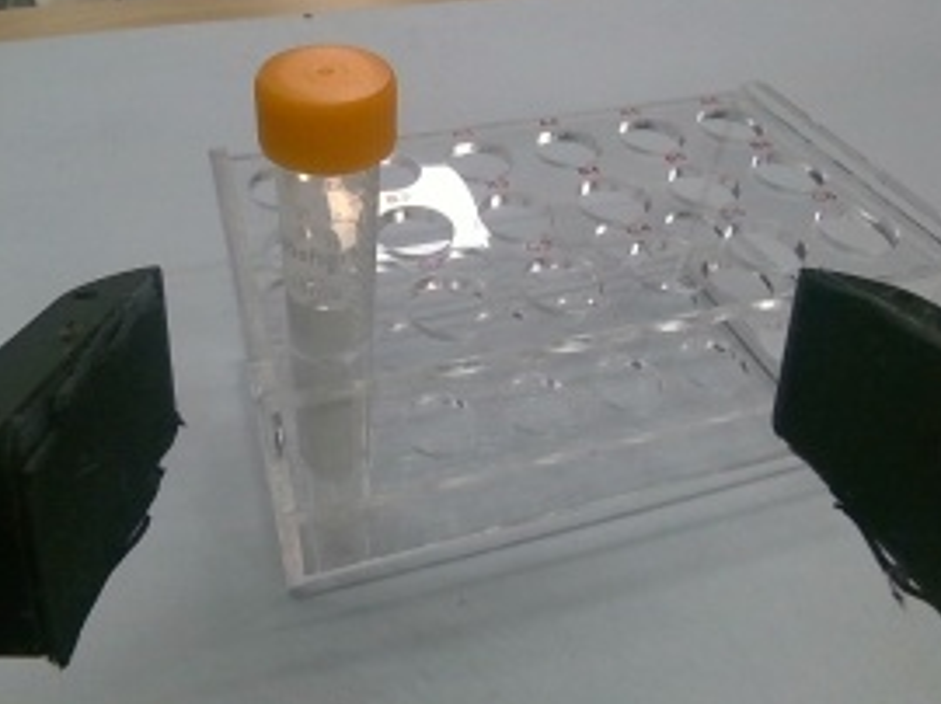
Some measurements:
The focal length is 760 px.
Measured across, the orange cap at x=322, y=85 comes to 2 centimeters.
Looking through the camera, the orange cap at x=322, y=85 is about 11 centimeters away.
